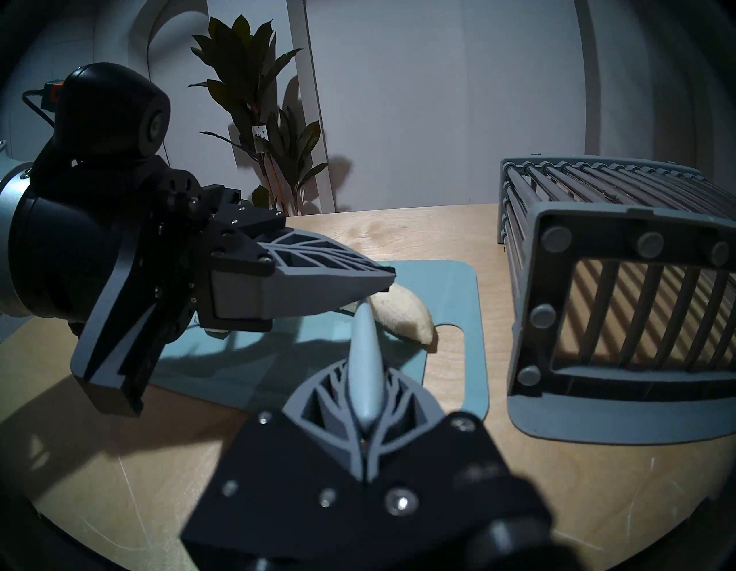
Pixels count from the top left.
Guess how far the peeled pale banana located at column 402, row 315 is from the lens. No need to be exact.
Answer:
165 mm
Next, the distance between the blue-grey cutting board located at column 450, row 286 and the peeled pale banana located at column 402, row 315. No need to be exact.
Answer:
79 mm
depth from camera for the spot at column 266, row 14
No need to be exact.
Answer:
1130 mm
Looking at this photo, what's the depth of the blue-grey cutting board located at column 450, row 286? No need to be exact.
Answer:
226 mm
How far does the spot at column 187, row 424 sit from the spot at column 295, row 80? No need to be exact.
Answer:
1577 mm
